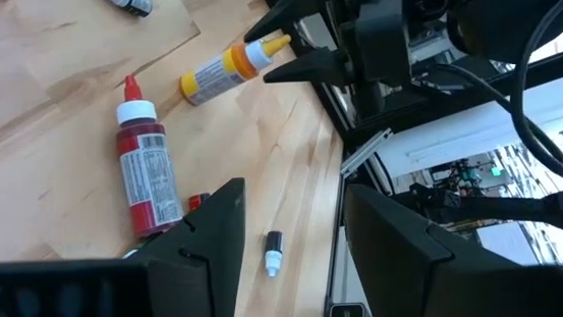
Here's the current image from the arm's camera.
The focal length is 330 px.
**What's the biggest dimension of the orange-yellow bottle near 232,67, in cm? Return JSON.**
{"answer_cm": 11.6}

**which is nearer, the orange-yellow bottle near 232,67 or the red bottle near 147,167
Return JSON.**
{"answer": "red bottle"}

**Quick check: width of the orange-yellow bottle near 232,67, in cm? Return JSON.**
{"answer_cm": 3.2}

